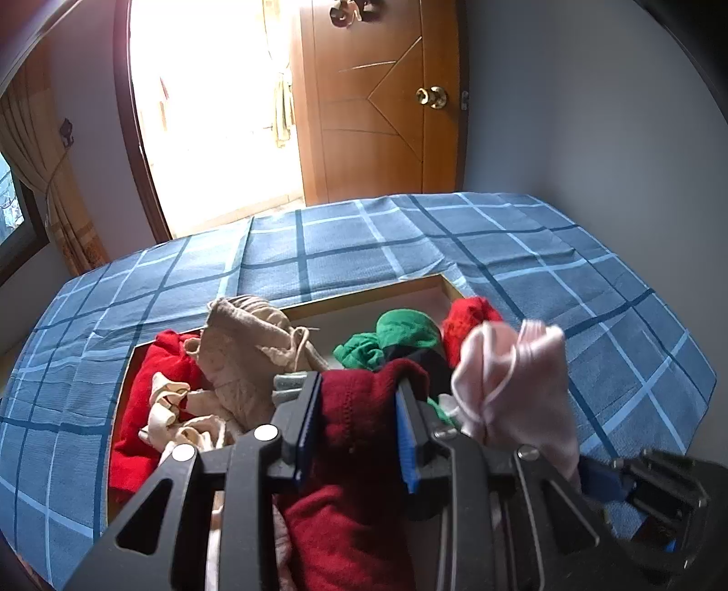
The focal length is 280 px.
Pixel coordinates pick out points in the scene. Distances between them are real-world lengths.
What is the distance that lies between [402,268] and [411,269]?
0.011 metres

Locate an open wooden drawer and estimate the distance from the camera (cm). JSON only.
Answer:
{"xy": [364, 298], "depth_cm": 25.1}

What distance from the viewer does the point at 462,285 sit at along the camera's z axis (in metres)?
0.283

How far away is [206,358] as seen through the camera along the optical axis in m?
0.159

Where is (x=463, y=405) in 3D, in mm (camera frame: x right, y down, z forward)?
(42, 37, 98)

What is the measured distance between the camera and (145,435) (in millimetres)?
117

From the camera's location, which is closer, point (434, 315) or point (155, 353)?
point (155, 353)

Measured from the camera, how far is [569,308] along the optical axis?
0.252m

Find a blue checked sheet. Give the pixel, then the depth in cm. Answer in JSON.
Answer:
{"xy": [454, 237], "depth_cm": 36.9}

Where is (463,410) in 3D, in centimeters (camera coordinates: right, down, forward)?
(4.2, 3.9, 9.9)

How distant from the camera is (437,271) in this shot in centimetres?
30.6

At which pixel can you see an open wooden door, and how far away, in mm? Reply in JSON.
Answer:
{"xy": [381, 100], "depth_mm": 687}

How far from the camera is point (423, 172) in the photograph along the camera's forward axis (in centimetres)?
73.4

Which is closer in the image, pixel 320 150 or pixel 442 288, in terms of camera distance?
pixel 442 288

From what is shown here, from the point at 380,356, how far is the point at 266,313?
0.090m

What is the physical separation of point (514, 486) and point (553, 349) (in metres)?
0.060

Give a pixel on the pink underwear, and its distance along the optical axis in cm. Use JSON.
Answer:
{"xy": [513, 387], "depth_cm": 8.9}

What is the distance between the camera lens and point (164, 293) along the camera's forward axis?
307 millimetres

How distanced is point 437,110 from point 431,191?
0.823ft

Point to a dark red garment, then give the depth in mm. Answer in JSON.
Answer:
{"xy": [360, 437], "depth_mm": 99}

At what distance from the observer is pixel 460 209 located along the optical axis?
1.470 ft
